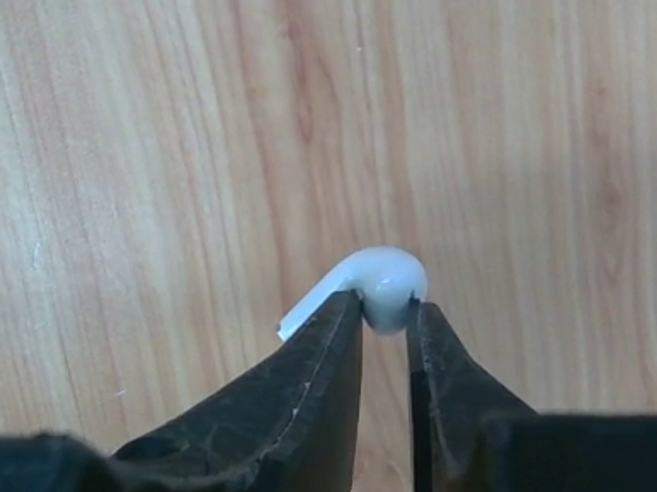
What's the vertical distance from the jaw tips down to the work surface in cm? 4.1 centimeters
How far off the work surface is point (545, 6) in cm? 0.0 centimeters
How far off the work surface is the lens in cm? 18.1 centimeters
